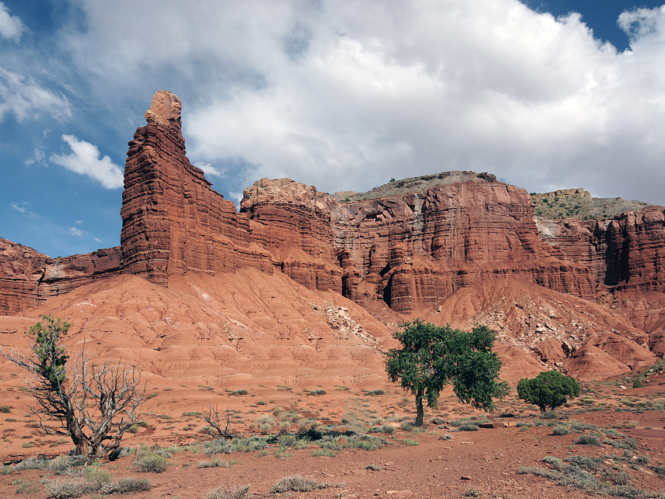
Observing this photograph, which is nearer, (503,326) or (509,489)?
(509,489)

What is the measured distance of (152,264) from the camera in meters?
59.1

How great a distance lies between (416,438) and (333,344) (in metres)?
37.7

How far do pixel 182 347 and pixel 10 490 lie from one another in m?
34.9

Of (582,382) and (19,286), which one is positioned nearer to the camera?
(582,382)

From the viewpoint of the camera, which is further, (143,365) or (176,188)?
(176,188)

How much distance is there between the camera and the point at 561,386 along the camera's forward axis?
3748 centimetres

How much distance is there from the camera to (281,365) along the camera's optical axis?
4874 centimetres

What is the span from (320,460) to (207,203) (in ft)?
201

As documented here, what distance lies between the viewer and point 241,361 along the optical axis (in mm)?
47212

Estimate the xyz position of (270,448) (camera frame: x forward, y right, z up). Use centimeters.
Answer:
(1920, -265, -845)

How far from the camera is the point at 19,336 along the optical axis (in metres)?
46.3

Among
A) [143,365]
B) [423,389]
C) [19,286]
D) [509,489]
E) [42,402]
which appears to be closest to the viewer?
[509,489]

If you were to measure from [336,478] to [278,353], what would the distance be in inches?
1558

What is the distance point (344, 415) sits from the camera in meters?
33.6

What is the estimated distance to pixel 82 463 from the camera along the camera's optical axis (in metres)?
14.9

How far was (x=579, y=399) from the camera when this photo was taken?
151 feet

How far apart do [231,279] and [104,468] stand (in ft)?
184

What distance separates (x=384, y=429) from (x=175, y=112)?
207ft

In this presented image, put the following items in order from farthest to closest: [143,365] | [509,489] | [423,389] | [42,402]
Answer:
[143,365] > [423,389] > [42,402] > [509,489]

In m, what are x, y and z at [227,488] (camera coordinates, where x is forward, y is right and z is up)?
(11.43, -2.67, -6.07)

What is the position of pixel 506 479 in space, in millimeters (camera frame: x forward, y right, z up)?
(12864, 4857, -6443)

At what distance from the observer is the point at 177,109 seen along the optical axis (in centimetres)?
7202
